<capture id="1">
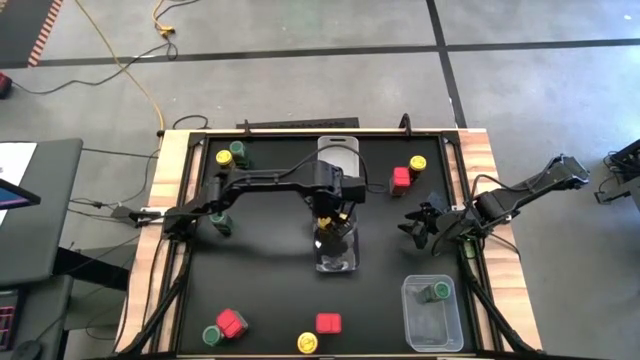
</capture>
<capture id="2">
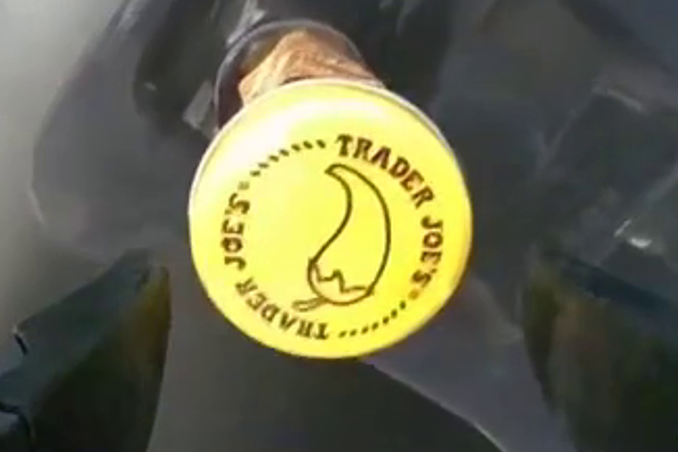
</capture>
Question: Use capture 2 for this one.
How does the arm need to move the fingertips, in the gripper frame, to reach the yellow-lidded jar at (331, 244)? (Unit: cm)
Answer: 0.1 cm left / 0.3 cm up / 0.6 cm forward

